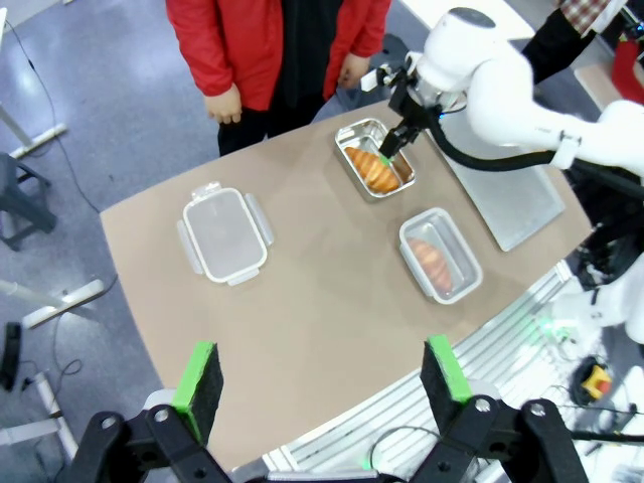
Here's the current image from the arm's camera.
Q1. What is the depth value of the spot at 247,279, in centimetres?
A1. Somewhere near 70.9 cm.

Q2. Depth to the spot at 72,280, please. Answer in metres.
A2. Approximately 1.468 m.

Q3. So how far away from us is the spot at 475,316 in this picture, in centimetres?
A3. About 75.9 cm.

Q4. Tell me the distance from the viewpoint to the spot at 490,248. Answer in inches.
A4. The camera is 32.2 in from the spot at 490,248.

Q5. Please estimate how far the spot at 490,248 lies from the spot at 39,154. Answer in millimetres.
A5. 2225 mm

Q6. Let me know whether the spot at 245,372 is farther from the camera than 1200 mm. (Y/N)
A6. N

